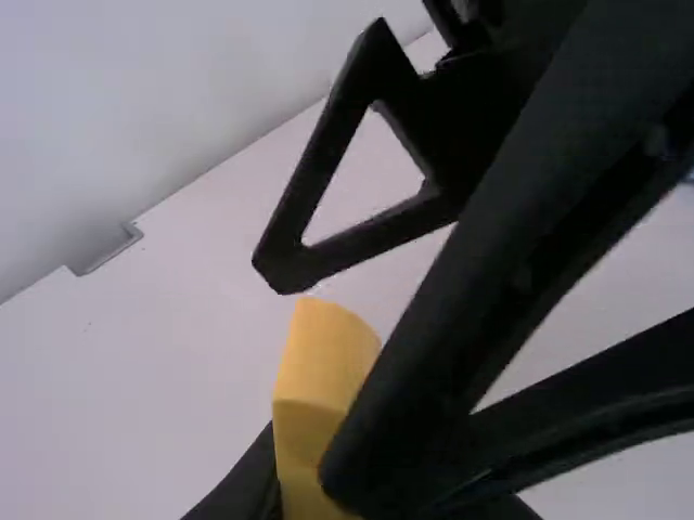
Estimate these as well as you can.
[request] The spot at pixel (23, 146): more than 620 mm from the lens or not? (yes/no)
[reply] no
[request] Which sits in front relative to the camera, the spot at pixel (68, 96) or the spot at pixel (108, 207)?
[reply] the spot at pixel (68, 96)
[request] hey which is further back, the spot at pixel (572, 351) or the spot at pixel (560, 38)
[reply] the spot at pixel (572, 351)
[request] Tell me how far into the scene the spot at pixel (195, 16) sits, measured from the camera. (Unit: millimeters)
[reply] 395 mm
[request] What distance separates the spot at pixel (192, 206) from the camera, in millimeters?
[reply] 417 mm
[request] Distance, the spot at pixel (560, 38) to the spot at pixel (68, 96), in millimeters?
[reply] 396 mm
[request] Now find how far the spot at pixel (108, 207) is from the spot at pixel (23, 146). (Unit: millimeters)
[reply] 87 mm
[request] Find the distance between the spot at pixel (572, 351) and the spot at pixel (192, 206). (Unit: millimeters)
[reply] 354 mm
